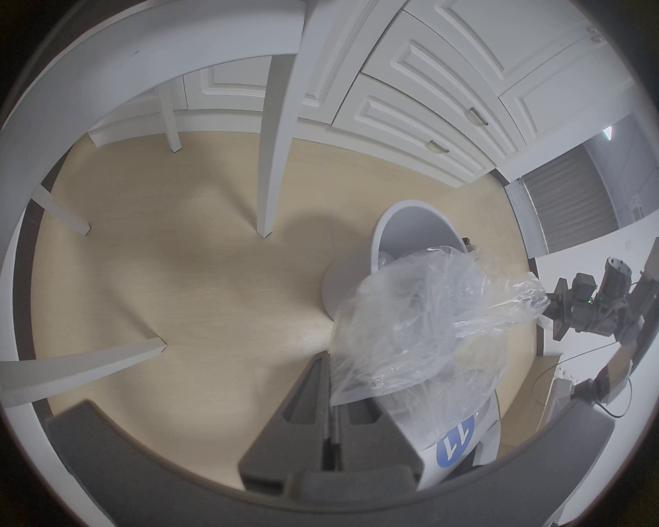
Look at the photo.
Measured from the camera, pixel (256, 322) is 34 centimetres away.
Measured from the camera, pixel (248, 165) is 41 centimetres away.
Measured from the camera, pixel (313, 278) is 41 centimetres away.
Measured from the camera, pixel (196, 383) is 26 centimetres away.
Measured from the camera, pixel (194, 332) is 29 centimetres away.
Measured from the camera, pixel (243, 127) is 40 centimetres away.
